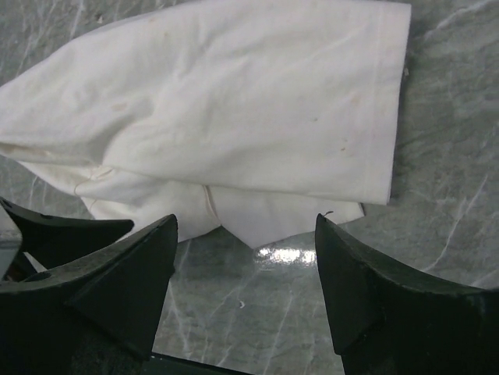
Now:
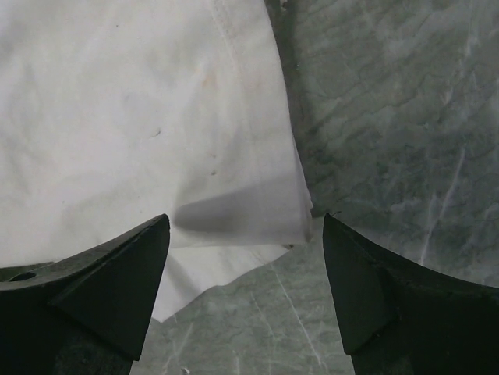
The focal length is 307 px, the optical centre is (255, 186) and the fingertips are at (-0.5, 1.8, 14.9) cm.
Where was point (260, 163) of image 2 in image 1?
[372, 151]
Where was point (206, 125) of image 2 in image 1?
[346, 123]
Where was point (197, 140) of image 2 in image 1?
[338, 129]
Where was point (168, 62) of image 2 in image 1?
[337, 84]
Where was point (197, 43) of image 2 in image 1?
[357, 80]
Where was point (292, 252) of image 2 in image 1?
[365, 218]
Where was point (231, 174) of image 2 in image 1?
[353, 152]
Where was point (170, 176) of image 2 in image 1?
[314, 145]
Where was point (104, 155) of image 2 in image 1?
[273, 123]
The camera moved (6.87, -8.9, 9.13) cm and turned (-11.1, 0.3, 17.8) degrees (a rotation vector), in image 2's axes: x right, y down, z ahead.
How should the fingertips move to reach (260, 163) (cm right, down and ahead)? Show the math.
In image 1: (372, 151)
Lens distortion: small
With the camera's turn undone = (372, 151) rotated by (11.1, -0.3, -17.8) degrees = (350, 53)
Disparity in y = 53 - 163 = -110 px
Pixels from centre = 53 - 186 = -133 px
Depth = (focal length * move down - pixels from centre * move ahead) / disparity = (307 * (-8.9) - (-133) * 9.13) / (-110) = (-2732.3 - (-1214.29)) / (-110) = -1518.01 / (-110) = 13.8 cm
Right of the camera = (x - centre x) * depth / focal length = (260 - 255) * 13.8 / 307 = 0.2 cm
Down from the camera = (y - centre y) * depth / focal length = (163 - 186) * 13.8 / 307 = -1.0 cm
Offset = (right, down, depth) - fingertips = (0.2, -1.0, 13.8) - (-0.5, 1.8, 14.9) = (0.7, -2.8, -1.1) cm
If I closed now, would that point be between the fingertips? no
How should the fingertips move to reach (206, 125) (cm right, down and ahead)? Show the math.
In image 1: (346, 123)
Lens distortion: small
With the camera's turn undone = (346, 123) rotated by (11.1, -0.3, -17.8) degrees = (316, 32)
Disparity in x = 316 - 206 = 110 px
Pixels from centre = 316 - 255 = 61 px
Depth = (focal length * move right - pixels from centre * move ahead) / disparity = (307 * 6.87 - 61 * 9.13) / 110 = (2109.09 - 556.93) / 110 = 1552.16 / 110 = 14.1 cm
Right of the camera = (x - centre x) * depth / focal length = (206 - 255) * 14.1 / 307 = -2.3 cm
Down from the camera = (y - centre y) * depth / focal length = (125 - 186) * 14.1 / 307 = -2.8 cm
Offset = (right, down, depth) - fingertips = (-2.3, -2.8, 14.1) - (-0.5, 1.8, 14.9) = (-1.8, -4.6, -0.8) cm
If I closed now, would that point be between the fingertips? no
